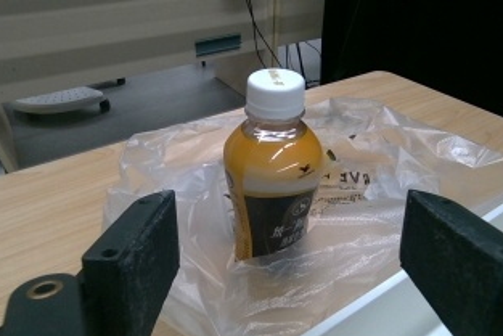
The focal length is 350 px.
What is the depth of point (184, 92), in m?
1.952
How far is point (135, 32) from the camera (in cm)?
126.3
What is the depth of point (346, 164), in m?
0.358
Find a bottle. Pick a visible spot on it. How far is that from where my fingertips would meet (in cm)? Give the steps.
Where the fingertips would meet: at (284, 216), depth: about 11.4 cm
Bottle: at (275, 176), depth: about 18.3 cm
Ahead = object depth - fingertip depth = 18.3 - 11.4 = 6.9 cm
Right of the fingertips: about 0.2 cm
Down from the fingertips: about -1.6 cm
Total distance = sqrt(ahead^2 + right^2 + down^2) = sqrt(6.9^2 + 0.2^2 + (-1.6)^2) = 7.1 cm
